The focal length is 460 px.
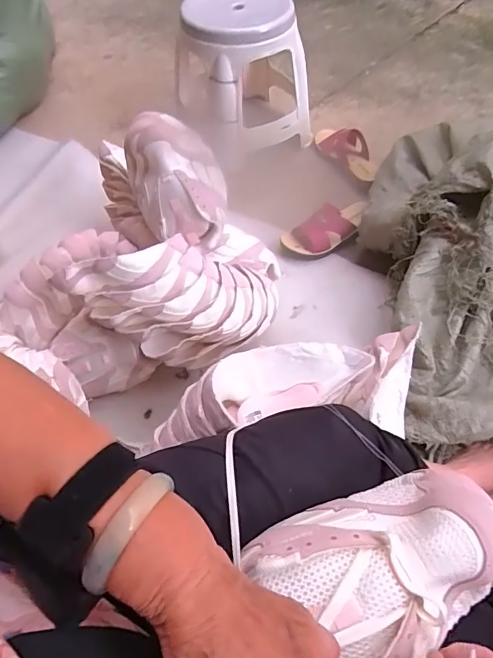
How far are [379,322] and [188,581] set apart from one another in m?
0.731

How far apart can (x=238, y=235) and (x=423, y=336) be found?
0.376 meters

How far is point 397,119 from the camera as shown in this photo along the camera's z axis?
1.237 m

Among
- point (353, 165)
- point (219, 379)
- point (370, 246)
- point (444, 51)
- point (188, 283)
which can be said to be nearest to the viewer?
point (219, 379)

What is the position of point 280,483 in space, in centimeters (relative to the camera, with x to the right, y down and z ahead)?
(2.7, 12.3, 36.7)

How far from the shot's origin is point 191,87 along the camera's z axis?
1.227 m

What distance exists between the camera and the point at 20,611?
265 mm

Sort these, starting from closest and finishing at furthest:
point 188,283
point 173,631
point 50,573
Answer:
point 173,631, point 50,573, point 188,283

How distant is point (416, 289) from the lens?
0.808 m

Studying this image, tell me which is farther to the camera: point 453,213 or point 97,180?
point 97,180

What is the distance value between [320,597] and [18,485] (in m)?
0.201

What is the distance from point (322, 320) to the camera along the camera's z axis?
0.897m

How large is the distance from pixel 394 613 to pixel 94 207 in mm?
1103

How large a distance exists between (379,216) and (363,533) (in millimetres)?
678

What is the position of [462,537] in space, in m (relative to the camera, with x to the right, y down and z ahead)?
(0.146, 0.140, 0.310)

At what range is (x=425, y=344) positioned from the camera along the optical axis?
2.567 feet

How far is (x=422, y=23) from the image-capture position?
4.919 ft

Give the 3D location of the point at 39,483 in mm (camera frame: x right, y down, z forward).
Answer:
(-104, 77, 229)

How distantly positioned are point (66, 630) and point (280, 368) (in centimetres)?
39.8

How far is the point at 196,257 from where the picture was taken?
703 mm

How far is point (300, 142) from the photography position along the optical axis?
116.0 centimetres

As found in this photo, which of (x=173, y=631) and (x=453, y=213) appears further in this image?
(x=453, y=213)

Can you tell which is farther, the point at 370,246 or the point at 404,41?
the point at 404,41
